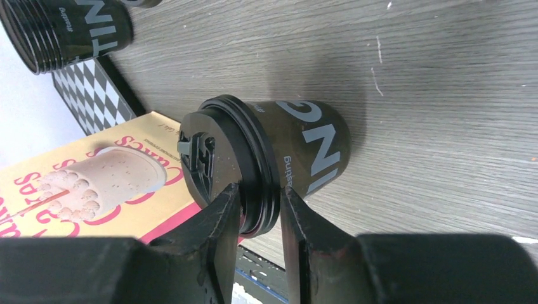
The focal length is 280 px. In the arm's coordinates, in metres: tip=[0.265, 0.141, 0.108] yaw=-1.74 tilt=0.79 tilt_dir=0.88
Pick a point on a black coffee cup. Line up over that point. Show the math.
Black coffee cup: pixel (271, 145)
Going straight down, the gripper lands at: (260, 188)
Gap right in the picture ≈ -0.002 m
Gap up in the picture ≈ 0.022 m
Picture right, in the arm's axes = (cos(yaw), sin(yaw)) = (cos(-1.74), sin(-1.74)) = (-0.168, -0.986)
Picture up, in the arm's axes = (-sin(yaw), cos(yaw)) = (0.986, -0.168)
Move = gap right × picture right + gap up × picture up = -0.002 × (-0.168, -0.986) + 0.022 × (0.986, -0.168) = (0.022, -0.002) m
Target = tip + move = (0.265, 0.141) + (0.022, -0.002) = (0.287, 0.139) m
Length of the move = √(0.022² + (-0.002)²) = 0.022 m
Lined up before moving (within 0.02 m)? 0.022 ≥ 0.02, so no
